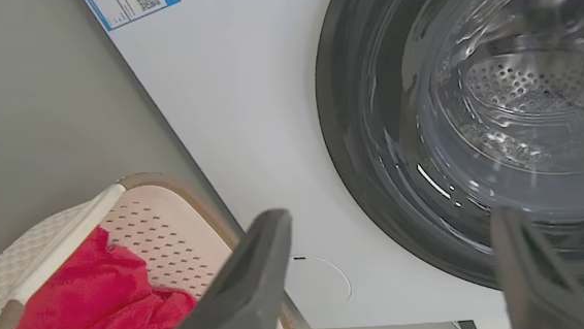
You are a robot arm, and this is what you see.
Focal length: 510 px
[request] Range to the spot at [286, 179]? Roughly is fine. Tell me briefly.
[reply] Estimated at 64 centimeters.
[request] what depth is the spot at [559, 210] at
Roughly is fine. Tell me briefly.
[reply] Looks like 54 centimeters.
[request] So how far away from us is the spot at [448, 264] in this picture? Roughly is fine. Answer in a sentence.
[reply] It's roughly 60 centimeters from the lens.
